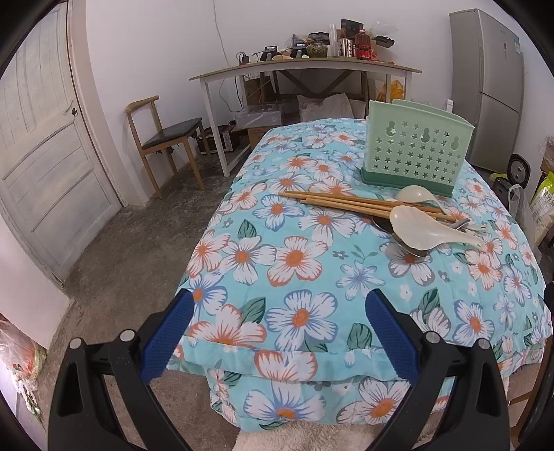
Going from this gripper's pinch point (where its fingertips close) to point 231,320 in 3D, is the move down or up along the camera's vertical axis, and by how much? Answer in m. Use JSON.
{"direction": "down", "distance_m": 0.045}

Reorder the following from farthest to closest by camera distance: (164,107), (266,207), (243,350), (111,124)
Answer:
(164,107), (111,124), (266,207), (243,350)

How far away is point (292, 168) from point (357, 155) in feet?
0.45

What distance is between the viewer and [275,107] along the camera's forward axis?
1.20 meters

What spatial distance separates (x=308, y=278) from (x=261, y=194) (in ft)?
0.49

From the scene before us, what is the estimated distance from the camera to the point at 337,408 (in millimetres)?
121

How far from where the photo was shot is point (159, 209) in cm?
123.8

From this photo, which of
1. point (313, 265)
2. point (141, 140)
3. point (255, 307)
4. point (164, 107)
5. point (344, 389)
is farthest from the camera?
point (164, 107)

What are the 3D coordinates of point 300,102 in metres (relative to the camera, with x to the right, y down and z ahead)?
(0.164, -0.952, 1.328)

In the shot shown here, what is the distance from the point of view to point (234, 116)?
203.6 cm

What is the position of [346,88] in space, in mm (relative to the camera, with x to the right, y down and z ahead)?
(622, -1312, 1531)

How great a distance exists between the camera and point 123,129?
3.246 ft

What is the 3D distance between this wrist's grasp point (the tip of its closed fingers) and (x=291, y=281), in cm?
8.1

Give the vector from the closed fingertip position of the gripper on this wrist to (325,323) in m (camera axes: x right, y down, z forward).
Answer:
(0.042, 0.043, 0.041)

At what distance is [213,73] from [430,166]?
1.12m

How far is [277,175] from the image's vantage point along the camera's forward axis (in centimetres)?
34.3

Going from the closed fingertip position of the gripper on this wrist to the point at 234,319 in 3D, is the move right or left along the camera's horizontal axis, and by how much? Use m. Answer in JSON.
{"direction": "left", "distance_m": 0.039}

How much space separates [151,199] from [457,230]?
1642 mm

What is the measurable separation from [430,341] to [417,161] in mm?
310

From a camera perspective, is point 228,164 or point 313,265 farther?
point 228,164

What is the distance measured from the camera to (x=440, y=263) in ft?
0.64

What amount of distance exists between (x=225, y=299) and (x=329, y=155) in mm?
312

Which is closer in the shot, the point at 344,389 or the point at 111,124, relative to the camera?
the point at 344,389

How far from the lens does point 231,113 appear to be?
2.02 metres

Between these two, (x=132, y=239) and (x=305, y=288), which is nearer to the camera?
(x=305, y=288)

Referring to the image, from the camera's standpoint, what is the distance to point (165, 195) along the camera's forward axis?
52.98 inches

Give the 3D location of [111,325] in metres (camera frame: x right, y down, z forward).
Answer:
(-0.729, 0.403, 0.658)
